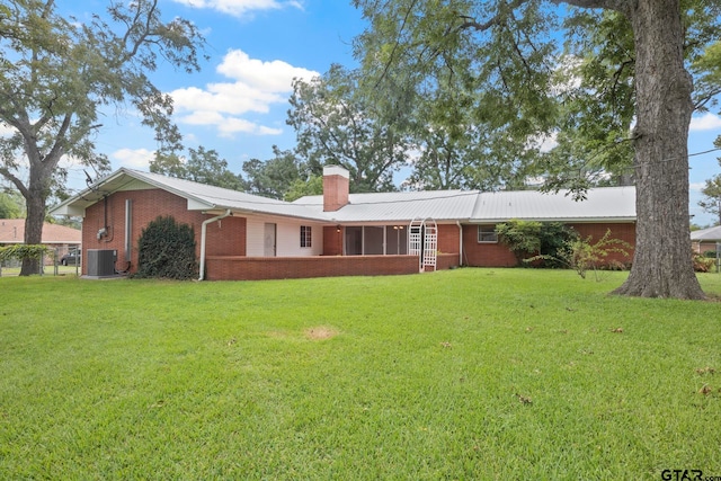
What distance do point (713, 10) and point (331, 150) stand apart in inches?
1092

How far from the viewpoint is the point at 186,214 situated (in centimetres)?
1246

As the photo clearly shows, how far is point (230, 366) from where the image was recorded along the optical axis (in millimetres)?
3818

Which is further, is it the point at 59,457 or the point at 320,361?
the point at 320,361

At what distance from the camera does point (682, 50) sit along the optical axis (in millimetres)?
7242

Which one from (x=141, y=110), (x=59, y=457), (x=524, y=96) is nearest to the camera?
(x=59, y=457)

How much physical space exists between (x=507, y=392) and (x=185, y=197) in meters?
11.7

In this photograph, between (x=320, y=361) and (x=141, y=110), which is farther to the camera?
(x=141, y=110)

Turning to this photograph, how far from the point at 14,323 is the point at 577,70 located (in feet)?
54.3

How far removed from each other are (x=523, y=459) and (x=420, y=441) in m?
0.64

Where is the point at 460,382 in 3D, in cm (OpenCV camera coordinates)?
(91, 130, 337)

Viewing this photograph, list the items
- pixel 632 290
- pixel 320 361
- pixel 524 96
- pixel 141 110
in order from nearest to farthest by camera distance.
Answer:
pixel 320 361, pixel 632 290, pixel 524 96, pixel 141 110

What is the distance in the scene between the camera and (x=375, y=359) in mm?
3971

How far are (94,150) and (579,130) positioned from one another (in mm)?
20987

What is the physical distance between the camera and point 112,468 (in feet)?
7.47

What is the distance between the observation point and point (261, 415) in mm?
2836

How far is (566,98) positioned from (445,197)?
9.70 meters

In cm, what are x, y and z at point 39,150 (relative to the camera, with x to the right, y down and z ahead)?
(-1477, -415, 1691)

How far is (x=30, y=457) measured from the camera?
240 cm

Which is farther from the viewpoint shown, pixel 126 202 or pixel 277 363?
pixel 126 202

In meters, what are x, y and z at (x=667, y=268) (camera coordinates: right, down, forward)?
(5.82, 0.53, 6.96)

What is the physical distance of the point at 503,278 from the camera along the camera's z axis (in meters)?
11.1

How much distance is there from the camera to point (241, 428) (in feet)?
8.72
